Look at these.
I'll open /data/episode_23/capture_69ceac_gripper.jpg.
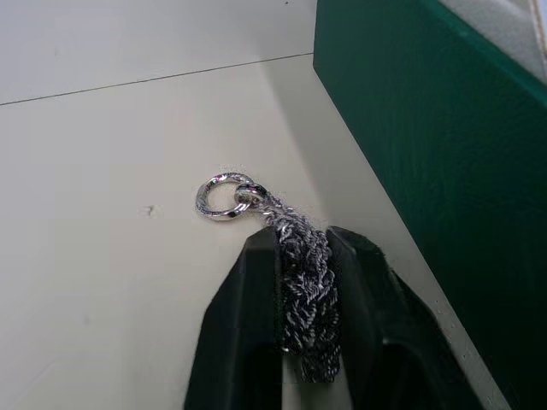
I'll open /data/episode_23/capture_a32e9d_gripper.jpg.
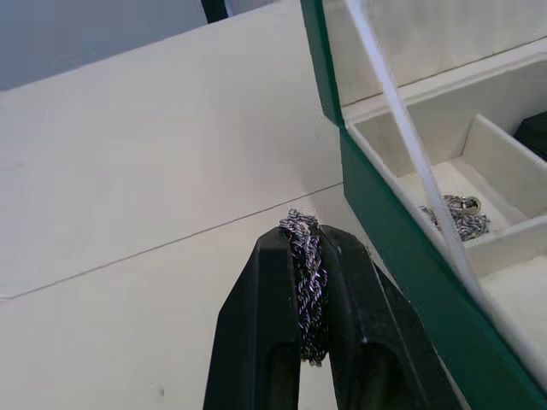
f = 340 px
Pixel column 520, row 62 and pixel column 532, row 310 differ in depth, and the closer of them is pixel column 532, row 310.
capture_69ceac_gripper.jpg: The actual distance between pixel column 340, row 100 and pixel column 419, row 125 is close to 5.7 cm.
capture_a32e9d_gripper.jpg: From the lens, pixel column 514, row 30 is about 20.0 cm away.
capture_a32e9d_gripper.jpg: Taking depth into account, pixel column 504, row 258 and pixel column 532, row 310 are 2.9 cm apart.
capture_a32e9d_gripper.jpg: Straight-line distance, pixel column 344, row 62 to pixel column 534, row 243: 13.3 cm.
